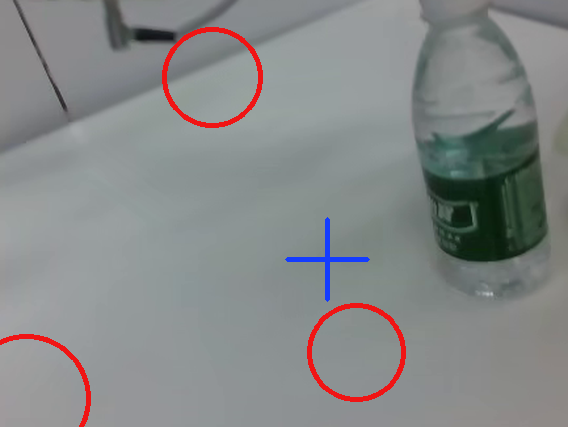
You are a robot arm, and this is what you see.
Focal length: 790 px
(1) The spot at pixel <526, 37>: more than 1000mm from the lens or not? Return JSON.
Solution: {"value": false}
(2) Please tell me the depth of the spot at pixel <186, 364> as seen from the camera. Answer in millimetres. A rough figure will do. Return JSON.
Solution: {"value_mm": 461}
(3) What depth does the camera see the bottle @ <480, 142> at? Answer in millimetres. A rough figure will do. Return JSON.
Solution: {"value_mm": 391}
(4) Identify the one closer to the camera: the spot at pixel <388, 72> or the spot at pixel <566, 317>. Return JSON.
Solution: {"value": "spot at pixel <566, 317>"}
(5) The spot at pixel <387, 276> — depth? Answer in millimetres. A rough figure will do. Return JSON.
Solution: {"value_mm": 481}
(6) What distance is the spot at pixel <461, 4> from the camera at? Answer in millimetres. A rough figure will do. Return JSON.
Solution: {"value_mm": 363}
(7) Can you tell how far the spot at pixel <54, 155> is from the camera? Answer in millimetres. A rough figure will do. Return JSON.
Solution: {"value_mm": 777}
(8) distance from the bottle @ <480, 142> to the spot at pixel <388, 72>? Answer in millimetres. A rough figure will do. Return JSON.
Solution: {"value_mm": 354}
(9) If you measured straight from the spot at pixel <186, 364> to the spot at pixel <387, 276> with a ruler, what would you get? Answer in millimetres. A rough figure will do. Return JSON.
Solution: {"value_mm": 130}
